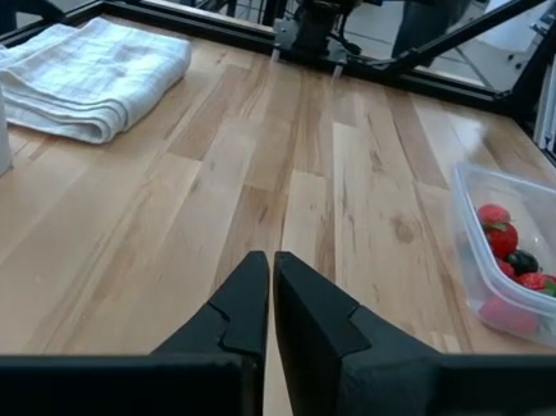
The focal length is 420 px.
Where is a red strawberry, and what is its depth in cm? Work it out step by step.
Position in the image: (501, 233)
Edges: (497, 223), (509, 254)
Span in pixels = sqrt((509 - 497)^2 + (254 - 223)^2) = 33 px
Actual span: about 2.8 cm
Depth = focal length * actual span / span in pixels = 420 * 2.8 / 33 = 35.6 cm
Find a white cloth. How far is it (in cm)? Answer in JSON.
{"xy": [89, 76], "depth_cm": 45.8}
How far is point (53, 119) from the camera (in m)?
0.392
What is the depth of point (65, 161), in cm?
36.6
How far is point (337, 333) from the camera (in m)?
0.064
